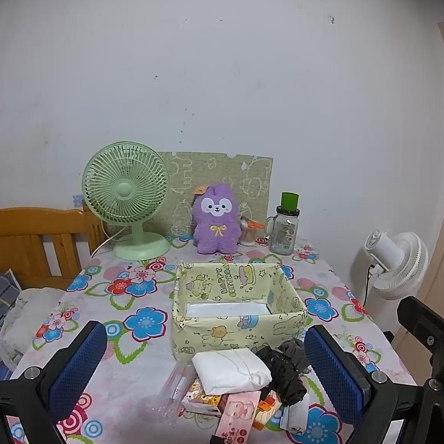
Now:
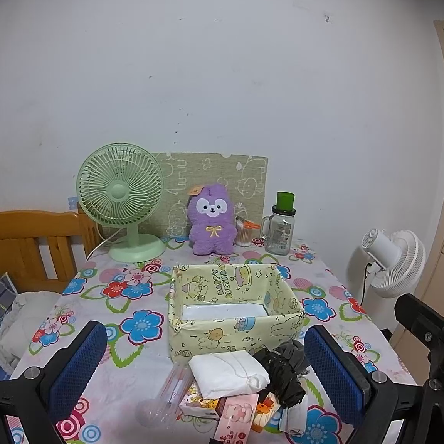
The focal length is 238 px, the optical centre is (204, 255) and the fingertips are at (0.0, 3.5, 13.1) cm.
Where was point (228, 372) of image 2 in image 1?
[231, 369]
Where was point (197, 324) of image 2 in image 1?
[201, 321]
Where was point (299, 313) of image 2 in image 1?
[301, 312]
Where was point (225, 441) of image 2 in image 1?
[226, 437]
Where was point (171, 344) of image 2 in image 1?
[174, 341]
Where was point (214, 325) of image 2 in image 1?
[218, 322]
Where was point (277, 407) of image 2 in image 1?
[278, 405]
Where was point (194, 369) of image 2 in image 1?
[197, 366]
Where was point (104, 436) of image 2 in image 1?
[106, 432]
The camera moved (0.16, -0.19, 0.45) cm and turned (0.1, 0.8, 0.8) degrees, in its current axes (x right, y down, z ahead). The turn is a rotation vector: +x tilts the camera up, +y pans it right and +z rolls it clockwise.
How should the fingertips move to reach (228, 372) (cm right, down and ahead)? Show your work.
Same point in image 1: (231, 369)
Lens distortion: too large to triangulate
Estimated depth ≈ 26.5 cm
Right of the camera ≈ 2.9 cm
Down from the camera ≈ 14.4 cm
From the fingertips = (right, down, depth) - fingertips = (2.9, 14.4, 26.5) - (0.0, 3.5, 13.1) = (2.9, 10.9, 13.4) cm
Would the fingertips close on that exact spot? no
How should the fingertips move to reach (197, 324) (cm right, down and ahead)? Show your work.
Same point in image 1: (201, 321)
Lens distortion: small
Corrected for the turn = (201, 321) rotated by (-0.1, -0.8, -0.8) degrees = (199, 322)
Parallax in x = 199 - 197 = 2 px, too small to triangulate
Estimated depth ≈ 29.5 cm
Right of the camera ≈ -0.9 cm
Down from the camera ≈ 8.8 cm
From the fingertips = (right, down, depth) - fingertips = (-0.9, 8.8, 29.5) - (0.0, 3.5, 13.1) = (-0.9, 5.3, 16.4) cm
Would the fingertips close on that exact spot? no
